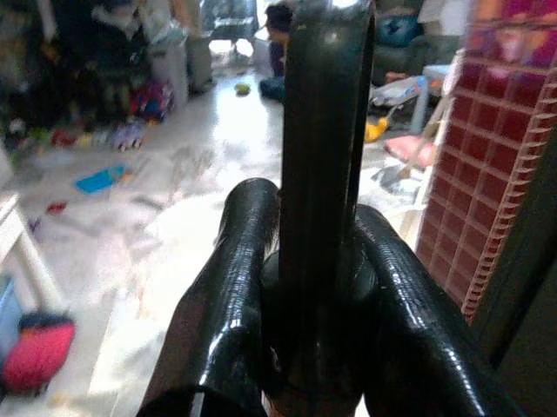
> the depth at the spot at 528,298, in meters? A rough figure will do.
0.63 meters
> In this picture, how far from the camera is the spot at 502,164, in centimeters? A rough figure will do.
52 centimeters
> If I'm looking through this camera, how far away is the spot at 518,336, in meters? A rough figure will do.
0.67 meters
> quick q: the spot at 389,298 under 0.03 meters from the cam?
No
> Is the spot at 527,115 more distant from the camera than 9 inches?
Yes
